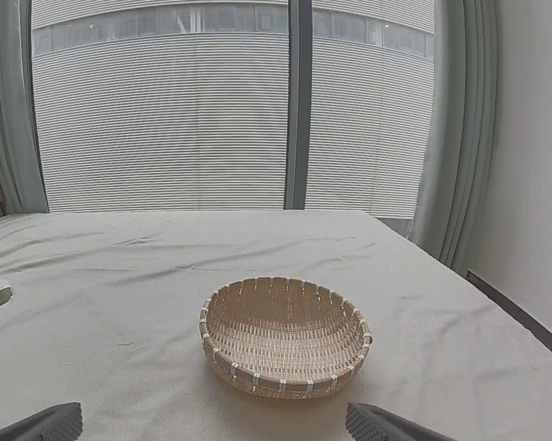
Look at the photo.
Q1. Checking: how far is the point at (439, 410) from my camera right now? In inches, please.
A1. 14.0

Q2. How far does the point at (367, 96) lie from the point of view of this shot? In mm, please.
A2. 1412

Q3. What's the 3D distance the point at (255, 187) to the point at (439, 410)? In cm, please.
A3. 131.8

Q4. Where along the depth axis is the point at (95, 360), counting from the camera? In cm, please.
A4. 38.2

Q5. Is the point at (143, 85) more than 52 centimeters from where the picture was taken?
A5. Yes.

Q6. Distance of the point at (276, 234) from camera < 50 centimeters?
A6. No.

